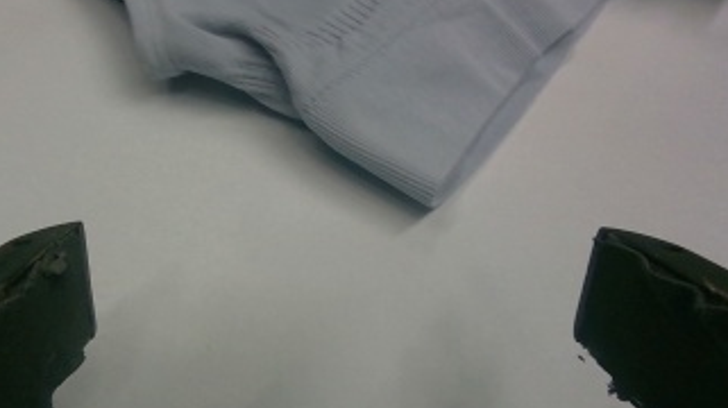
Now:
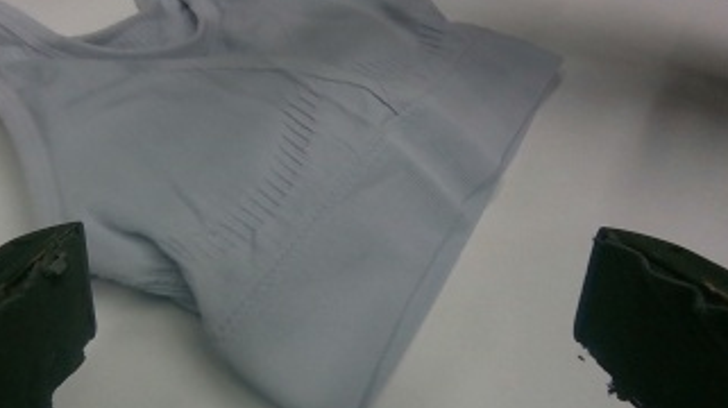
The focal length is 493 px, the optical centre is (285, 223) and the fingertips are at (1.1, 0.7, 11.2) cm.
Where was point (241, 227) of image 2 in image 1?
[326, 35]
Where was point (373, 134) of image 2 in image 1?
out of view
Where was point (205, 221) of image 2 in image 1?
[292, 28]
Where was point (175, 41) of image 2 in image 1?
out of view
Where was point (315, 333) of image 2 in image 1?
[403, 117]
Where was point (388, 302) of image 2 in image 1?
[469, 117]
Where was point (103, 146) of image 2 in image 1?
out of view
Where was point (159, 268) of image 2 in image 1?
[251, 62]
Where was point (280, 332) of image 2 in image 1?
[369, 109]
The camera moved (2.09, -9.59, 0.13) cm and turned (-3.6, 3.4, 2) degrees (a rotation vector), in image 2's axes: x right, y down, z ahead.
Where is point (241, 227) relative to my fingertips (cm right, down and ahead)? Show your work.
Same point in image 1: (326, 35)
Lens distortion: small
With the camera's turn undone = (326, 35) rotated by (3.6, -3.4, -2) degrees = (290, -2)
Shift in y = -2 - 227 = -229 px
Pixels from centre = -2 - 223 = -225 px
Depth = (focal length · move down - pixels from centre · move ahead) / shift = (493 · (-9.59) - (-225) · 0.13) / (-229) = (-4727.87 - (-29.25)) / (-229) = -4698.62 / (-229) = 20.5 cm
Right of the camera = (x - centre x) · depth / focal length = (241 - 285) · 20.5 / 493 = -1.8 cm
Down from the camera = (y - centre y) · depth / focal length = (227 - 223) · 20.5 / 493 = 0.2 cm
From the fingertips = (right, down, depth) - fingertips = (-1.8, 0.2, 20.5) - (1.1, 0.7, 11.2) = (-2.9, -0.5, 9.3) cm
Between the fingers? no
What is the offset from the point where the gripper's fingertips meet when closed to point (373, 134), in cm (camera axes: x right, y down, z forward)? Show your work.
Same point in image 1: out of view, so can't triangulate
Estimated depth ≈ 23.5 cm
Right of the camera = (x - centre x) · depth / focal length = (373 - 285) · 23.5 / 493 = 4.2 cm
Down from the camera = (y - centre y) · depth / focal length = (134 - 223) · 23.5 / 493 = -4.2 cm
From the fingertips = (right, down, depth) - fingertips = (4.2, -4.2, 23.5) - (1.1, 0.7, 11.2) = (3.1, -4.9, 12.3) cm
Between the fingers? no
